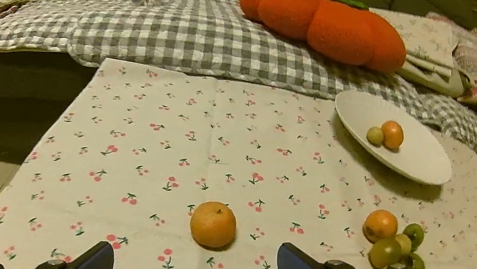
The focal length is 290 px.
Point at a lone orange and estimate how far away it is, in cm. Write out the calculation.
Pixel: (213, 224)
Edge pixels: (213, 201), (213, 250)
Size in pixels = 250 − 201 = 49 px
Actual size ≈ 3.7 cm
Depth = focal length × actual size ÷ size in pixels = 290 × 3.7 ÷ 49 = 21.9 cm
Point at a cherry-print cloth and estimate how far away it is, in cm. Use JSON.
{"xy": [160, 149], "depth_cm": 29.9}
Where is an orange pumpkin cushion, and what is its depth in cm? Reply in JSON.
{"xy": [323, 17], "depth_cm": 39.2}
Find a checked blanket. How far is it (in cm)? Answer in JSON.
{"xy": [160, 25], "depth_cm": 43.0}
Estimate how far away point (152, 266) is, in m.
0.205
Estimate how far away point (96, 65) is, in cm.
42.8
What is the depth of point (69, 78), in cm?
45.2
